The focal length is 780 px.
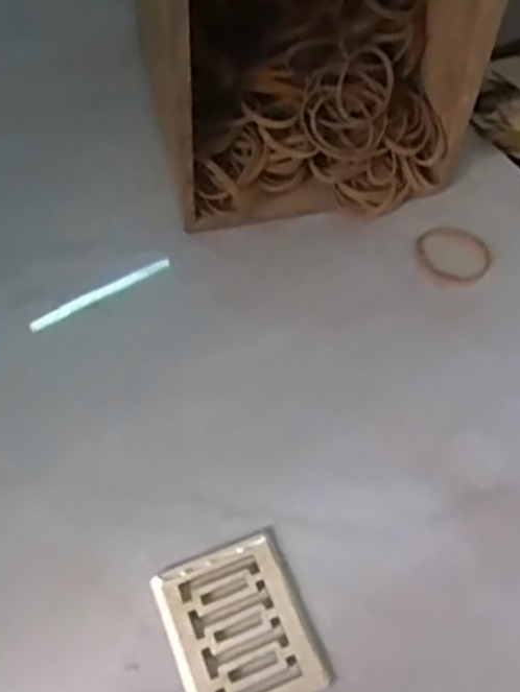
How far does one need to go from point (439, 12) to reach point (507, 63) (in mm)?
183

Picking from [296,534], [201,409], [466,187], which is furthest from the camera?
[466,187]

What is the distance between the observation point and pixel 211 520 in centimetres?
43.8

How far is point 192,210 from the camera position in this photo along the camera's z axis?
548mm

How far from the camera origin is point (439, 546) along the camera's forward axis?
437 millimetres

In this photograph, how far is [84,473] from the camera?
454mm

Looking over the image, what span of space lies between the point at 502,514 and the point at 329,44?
13.12 inches

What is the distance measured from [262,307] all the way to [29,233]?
7.84 inches

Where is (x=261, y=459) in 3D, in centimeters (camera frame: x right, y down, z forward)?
(0.1, 6.5, 46.0)

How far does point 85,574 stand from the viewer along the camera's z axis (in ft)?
1.379

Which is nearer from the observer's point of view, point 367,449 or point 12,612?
point 12,612

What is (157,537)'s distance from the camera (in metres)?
0.434

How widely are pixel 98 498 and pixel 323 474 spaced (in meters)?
0.127

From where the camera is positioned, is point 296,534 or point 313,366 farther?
point 313,366

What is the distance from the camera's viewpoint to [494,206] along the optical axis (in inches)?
23.02

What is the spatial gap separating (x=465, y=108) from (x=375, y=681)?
0.367m

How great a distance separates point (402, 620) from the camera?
1.354 ft

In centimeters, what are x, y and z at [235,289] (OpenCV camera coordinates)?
(-1.6, -3.8, 51.8)

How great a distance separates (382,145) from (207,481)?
27.3 cm

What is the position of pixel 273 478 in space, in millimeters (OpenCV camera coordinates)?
(7, 74, 452)

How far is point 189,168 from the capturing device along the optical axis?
0.511 m

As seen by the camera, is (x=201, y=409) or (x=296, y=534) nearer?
(x=296, y=534)

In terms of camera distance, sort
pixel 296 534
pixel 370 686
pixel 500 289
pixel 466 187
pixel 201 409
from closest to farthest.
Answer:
pixel 370 686
pixel 296 534
pixel 201 409
pixel 500 289
pixel 466 187
